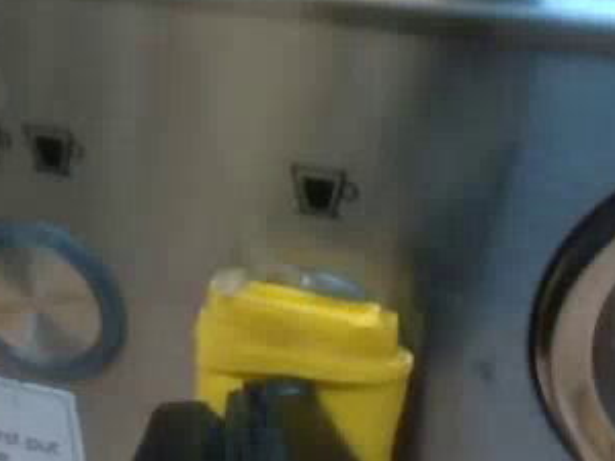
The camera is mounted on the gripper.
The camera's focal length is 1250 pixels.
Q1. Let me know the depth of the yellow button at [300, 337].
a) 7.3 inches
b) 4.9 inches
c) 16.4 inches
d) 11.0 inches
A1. b

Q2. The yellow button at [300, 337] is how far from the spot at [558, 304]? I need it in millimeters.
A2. 25 millimeters

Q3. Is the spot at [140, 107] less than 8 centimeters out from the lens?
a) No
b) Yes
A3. a

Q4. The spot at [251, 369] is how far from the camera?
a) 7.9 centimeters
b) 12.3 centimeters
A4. b

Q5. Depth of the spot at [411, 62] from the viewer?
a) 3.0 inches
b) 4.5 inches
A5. b

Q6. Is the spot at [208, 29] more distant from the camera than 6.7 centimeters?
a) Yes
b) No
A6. a

